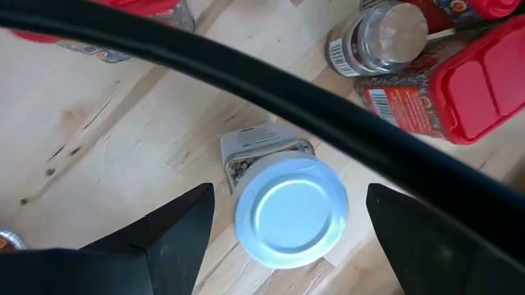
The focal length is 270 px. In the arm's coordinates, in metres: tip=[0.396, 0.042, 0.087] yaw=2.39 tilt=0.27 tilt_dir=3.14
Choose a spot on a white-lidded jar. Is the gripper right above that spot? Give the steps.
White-lidded jar: at (289, 191)
Going straight down, the gripper lands at: (291, 193)
Error right in the image ≈ -0.004 m
Error up in the image ≈ 0.004 m
Image right, in the arm's axes = (cos(yaw), sin(yaw)) = (cos(2.39), sin(2.39)) = (-0.731, 0.683)
Image up, in the arm's axes = (-sin(yaw), cos(yaw)) = (-0.683, -0.731)
Move = error right * image right + error up * image up = -0.004 * (-0.731, 0.683) + 0.004 * (-0.683, -0.731) = (0.000, -0.006) m
Target = tip + move = (0.396, 0.042) + (0.000, -0.006) = (0.396, 0.036) m
Length of the move = sqrt(0.000^2 + (-0.006)^2) = 0.006 m
Lined up (within 0.02 m)? 0.006 < 0.02, so yes
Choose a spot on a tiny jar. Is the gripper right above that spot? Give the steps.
Tiny jar: at (376, 42)
Going straight down, the gripper lands at: (291, 193)
Error right in the image ≈ 0.059 m
Error up in the image ≈ 0.069 m
Image right, in the arm's axes = (cos(yaw), sin(yaw)) = (cos(2.39), sin(2.39)) = (-0.731, 0.683)
Image up, in the arm's axes = (-sin(yaw), cos(yaw)) = (-0.683, -0.731)
Move = error right * image right + error up * image up = 0.059 * (-0.731, 0.683) + 0.069 * (-0.683, -0.731) = (-0.090, -0.010) m
Target = tip + move = (0.396, 0.042) + (-0.090, -0.010) = (0.306, 0.032) m
Length of the move = sqrt((-0.090)^2 + (-0.010)^2) = 0.091 m
Lined up (within 0.02 m)? 0.091 >= 0.02, so no
